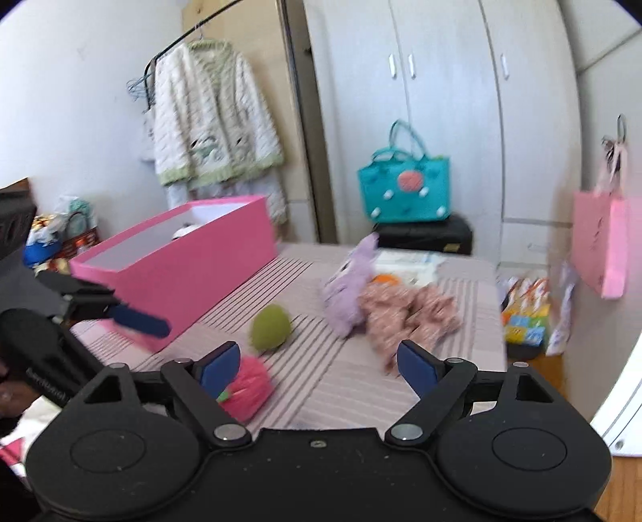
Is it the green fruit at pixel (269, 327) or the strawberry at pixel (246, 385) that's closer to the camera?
strawberry
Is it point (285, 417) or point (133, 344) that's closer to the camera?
point (285, 417)
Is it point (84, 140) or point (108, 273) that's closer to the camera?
point (108, 273)
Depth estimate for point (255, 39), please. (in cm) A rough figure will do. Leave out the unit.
108
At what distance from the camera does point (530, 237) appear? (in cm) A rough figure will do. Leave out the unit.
95
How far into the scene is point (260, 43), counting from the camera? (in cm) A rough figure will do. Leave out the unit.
109
